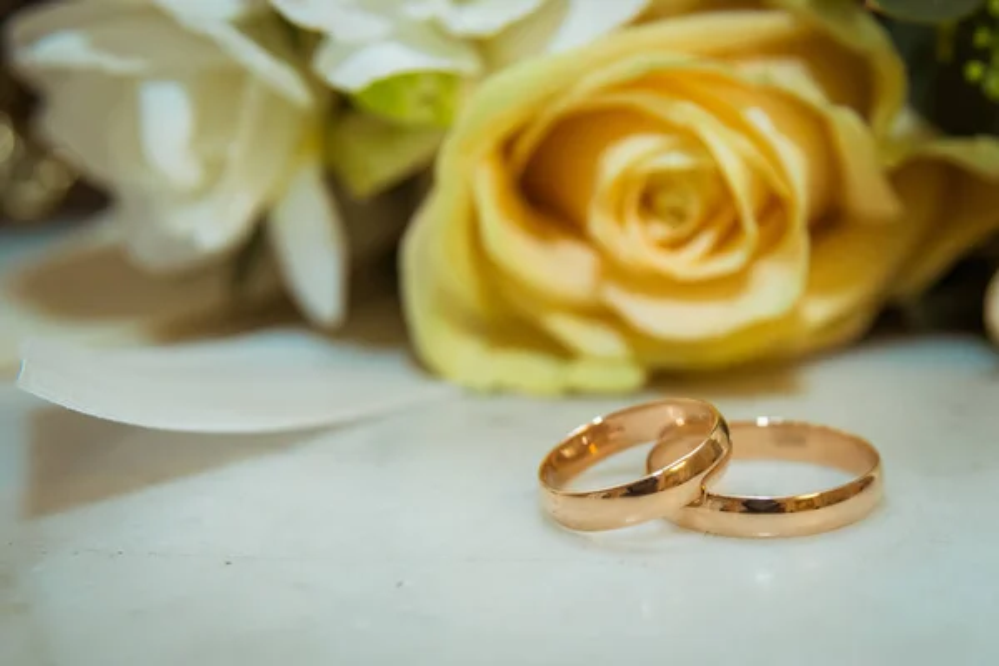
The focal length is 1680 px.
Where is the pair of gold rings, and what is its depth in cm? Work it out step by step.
Position in the image: (705, 465)
Edges: (541, 468), (881, 478)
Span in pixels = √((881 − 541)² + (478 − 468)²) = 340 px
Physical span ≈ 3.1 cm
Depth = focal length × physical span ÷ span in pixels = 1680 × 3.1 ÷ 340 = 15.3 cm
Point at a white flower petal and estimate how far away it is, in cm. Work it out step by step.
Position in the image: (232, 382)
Edges: (19, 382), (455, 388)
Span in pixels = √((455 − 19)² + (388 − 382)²) = 436 px
Physical span ≈ 4.8 cm
Depth = focal length × physical span ÷ span in pixels = 1680 × 4.8 ÷ 436 = 18.5 cm
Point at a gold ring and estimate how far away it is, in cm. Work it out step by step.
Position in the image: (783, 506)
Edges: (650, 468), (881, 473)
Span in pixels = √((881 − 650)² + (473 − 468)²) = 231 px
Physical span ≈ 2.1 cm
Depth = focal length × physical span ÷ span in pixels = 1680 × 2.1 ÷ 231 = 15.3 cm
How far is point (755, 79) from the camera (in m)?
0.171
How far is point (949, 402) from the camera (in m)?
0.176
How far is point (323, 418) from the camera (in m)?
0.176
